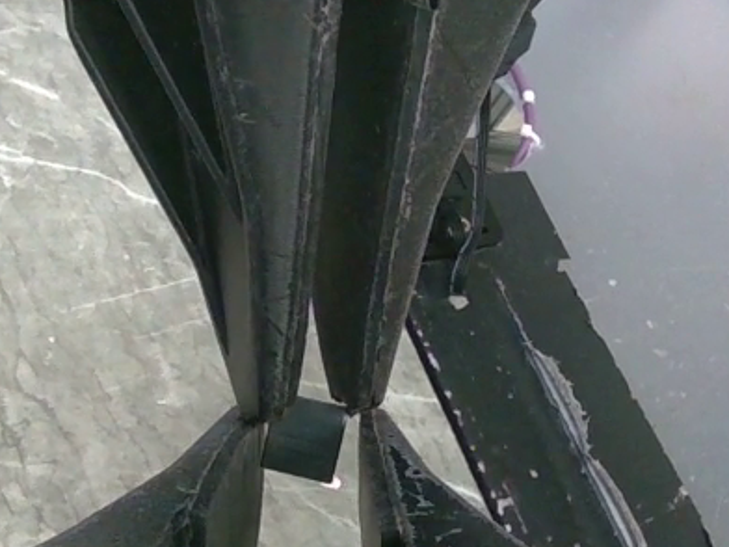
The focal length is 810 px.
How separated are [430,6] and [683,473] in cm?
40.5

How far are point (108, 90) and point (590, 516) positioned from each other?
0.353m

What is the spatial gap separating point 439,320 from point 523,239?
8.9cm

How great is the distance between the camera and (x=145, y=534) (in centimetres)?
8.3

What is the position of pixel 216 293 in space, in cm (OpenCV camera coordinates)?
(-2.4, 0.3, 13.0)

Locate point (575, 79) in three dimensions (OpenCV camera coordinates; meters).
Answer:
(0.153, -0.140, 0.596)

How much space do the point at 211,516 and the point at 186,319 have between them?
0.974ft

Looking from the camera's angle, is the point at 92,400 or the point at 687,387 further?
the point at 687,387

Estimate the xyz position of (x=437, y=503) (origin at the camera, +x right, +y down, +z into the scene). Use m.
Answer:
(0.009, 0.028, 0.095)

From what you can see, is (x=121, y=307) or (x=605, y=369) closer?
(x=121, y=307)

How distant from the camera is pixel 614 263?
0.509m

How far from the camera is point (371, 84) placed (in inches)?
4.51

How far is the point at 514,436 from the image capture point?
0.416m

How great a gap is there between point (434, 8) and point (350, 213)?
0.035 meters

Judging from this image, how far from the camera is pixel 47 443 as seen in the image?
33.0 cm

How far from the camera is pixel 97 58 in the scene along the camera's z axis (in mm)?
132

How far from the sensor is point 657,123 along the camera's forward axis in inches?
23.80

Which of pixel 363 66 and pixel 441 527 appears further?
pixel 363 66

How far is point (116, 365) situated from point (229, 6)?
293 mm

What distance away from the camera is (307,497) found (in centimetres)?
36.0

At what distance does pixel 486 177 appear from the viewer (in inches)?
19.79

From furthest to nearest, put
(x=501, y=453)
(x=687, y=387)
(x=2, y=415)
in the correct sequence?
(x=687, y=387)
(x=501, y=453)
(x=2, y=415)

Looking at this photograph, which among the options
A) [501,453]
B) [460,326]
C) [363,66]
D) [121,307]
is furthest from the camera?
[460,326]
